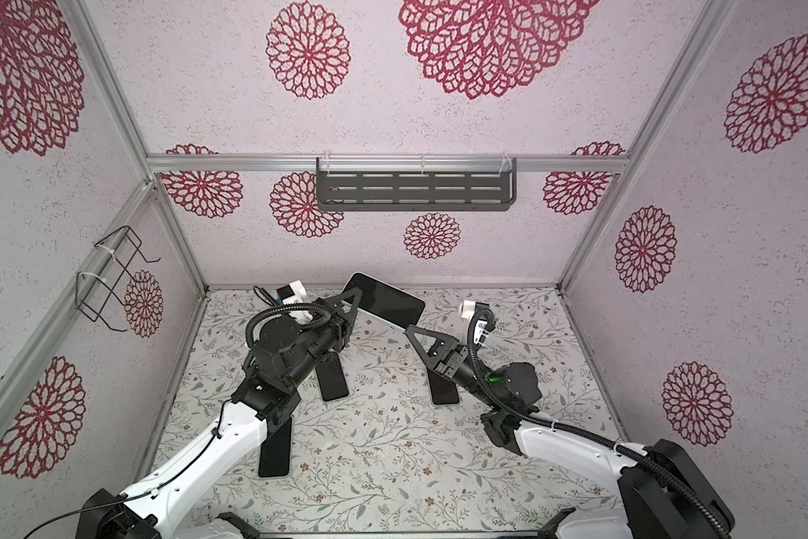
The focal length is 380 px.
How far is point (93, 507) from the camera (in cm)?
40.6
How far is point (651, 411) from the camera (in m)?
0.918
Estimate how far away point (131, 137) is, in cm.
87.0
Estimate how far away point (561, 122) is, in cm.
89.1
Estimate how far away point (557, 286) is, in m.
1.269
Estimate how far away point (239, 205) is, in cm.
104.7
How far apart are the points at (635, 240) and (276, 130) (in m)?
0.925
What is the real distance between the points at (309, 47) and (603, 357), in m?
1.088
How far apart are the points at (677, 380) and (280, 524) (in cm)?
91.5
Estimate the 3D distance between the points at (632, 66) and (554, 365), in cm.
70.2
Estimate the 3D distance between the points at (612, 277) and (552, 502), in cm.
62.9
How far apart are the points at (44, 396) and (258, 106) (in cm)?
71.3
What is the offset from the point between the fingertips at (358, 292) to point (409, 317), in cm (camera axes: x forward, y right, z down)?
-2.2, 9.1, 4.5
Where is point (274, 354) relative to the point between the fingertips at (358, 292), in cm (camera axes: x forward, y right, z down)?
-17.8, -10.9, 9.8
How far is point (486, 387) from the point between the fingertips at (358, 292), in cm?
27.6
